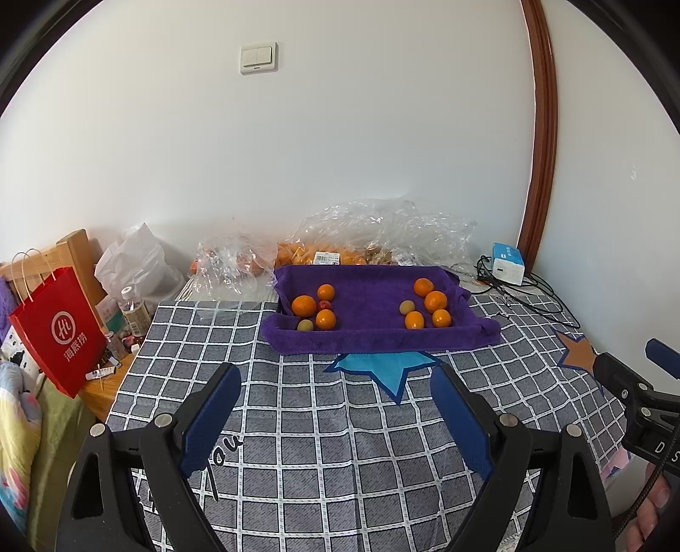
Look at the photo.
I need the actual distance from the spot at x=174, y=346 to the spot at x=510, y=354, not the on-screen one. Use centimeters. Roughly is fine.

approximately 55 centimeters

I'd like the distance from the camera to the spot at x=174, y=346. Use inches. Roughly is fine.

approximately 14 inches

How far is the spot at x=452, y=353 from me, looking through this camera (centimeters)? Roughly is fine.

approximately 37 centimeters

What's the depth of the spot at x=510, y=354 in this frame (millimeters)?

approximately 358 millimeters

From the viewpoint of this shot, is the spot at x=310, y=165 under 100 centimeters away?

yes

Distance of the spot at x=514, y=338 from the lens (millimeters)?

approximately 387 millimeters

